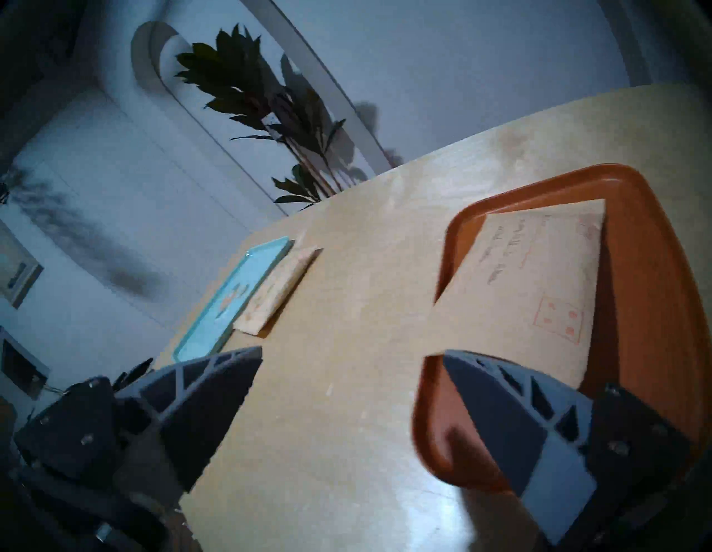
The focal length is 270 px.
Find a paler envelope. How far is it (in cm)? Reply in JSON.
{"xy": [531, 285], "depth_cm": 15.8}
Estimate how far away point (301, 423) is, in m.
0.240
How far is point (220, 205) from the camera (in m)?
2.590
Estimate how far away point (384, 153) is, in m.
1.671
